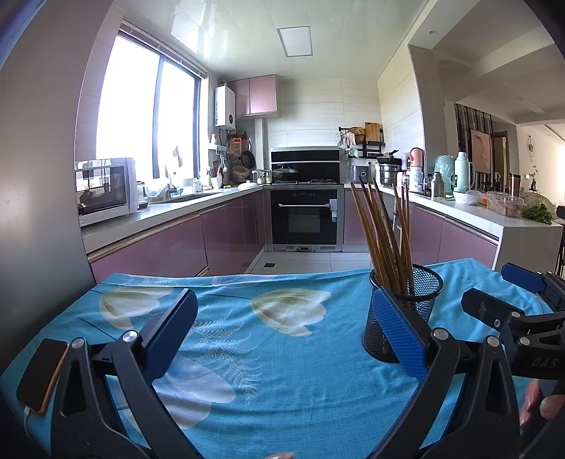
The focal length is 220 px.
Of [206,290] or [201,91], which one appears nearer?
[206,290]

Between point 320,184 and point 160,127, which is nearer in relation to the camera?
point 160,127

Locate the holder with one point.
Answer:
[410, 311]

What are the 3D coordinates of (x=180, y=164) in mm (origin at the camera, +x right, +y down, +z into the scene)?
(-742, -454, 1384)

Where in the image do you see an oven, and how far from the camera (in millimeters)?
(305, 219), 2506 millimeters

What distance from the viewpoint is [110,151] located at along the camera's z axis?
1.050 metres

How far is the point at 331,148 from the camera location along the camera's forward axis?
2.684 metres

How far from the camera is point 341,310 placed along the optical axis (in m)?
0.322

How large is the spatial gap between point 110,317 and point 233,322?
0.231m

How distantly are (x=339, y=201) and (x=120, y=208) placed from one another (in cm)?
211.5

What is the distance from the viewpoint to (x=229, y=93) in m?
2.341

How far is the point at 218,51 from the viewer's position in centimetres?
167.3

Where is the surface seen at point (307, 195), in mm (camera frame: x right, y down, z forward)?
(250, -369, 2425)

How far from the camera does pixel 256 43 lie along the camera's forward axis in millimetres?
1613

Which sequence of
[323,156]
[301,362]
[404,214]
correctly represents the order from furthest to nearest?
[323,156] > [404,214] > [301,362]

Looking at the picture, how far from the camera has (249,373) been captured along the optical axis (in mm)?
207

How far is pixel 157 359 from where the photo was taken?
0.208 feet

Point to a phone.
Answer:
(42, 374)

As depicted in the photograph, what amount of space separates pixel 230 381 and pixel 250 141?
307.0cm

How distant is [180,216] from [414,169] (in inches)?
70.08
